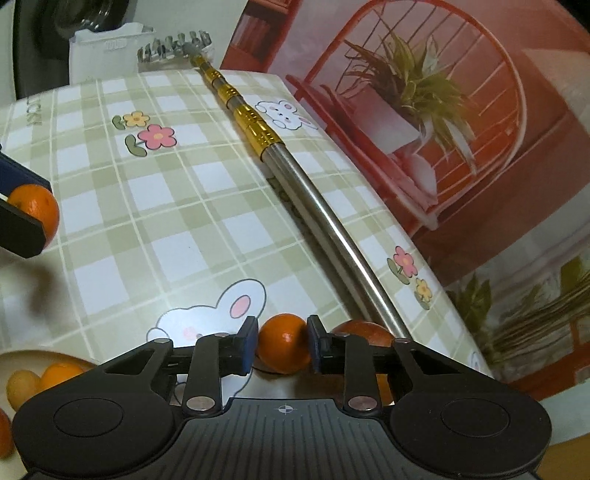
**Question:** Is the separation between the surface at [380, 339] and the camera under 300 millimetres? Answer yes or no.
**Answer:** yes

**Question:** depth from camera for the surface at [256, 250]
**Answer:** approximately 219 millimetres

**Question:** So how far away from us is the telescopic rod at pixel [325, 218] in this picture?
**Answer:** approximately 234 millimetres

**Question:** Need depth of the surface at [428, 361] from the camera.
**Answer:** approximately 75 millimetres

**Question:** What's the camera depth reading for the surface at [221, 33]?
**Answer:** approximately 633 millimetres

